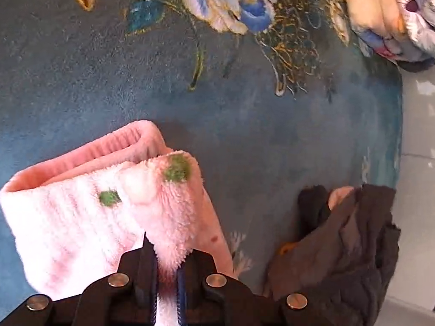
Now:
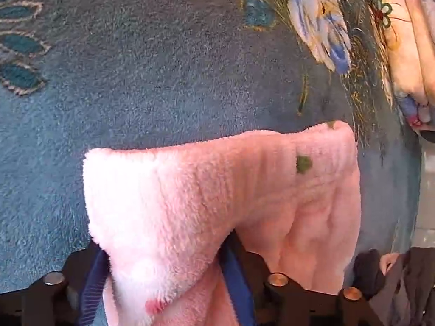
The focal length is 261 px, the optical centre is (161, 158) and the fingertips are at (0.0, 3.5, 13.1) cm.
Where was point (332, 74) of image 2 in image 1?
[241, 37]
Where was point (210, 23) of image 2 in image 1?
[93, 49]
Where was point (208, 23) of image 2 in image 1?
[90, 51]
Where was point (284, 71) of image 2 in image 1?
[171, 58]
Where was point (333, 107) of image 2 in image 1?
[241, 69]
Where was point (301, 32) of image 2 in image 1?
[198, 10]
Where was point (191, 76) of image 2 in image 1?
[80, 98]
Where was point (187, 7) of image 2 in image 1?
[72, 45]
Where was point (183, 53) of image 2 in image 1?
[72, 84]
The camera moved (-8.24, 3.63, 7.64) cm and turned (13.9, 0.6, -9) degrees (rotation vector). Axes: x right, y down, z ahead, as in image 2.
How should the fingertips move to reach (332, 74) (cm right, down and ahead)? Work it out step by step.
In image 1: (241, 37)
Lens distortion: too large to triangulate
Estimated depth ≈ 24.3 cm
Right of the camera ≈ 19.7 cm
Down from the camera ≈ -9.8 cm
From the fingertips = (right, down, depth) - fingertips = (19.7, -9.8, 24.3) - (0.0, 3.5, 13.1) = (19.7, -13.3, 11.2) cm
Would the fingertips close on that exact spot? no
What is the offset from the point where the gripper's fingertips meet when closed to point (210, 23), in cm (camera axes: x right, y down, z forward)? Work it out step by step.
In image 1: (93, 49)
Lens distortion: too large to triangulate
Estimated depth ≈ 15.1 cm
Right of the camera ≈ 3.2 cm
Down from the camera ≈ -8.8 cm
From the fingertips = (right, down, depth) - fingertips = (3.2, -8.8, 15.1) - (0.0, 3.5, 13.1) = (3.2, -12.3, 2.0) cm
Would the fingertips close on that exact spot? no
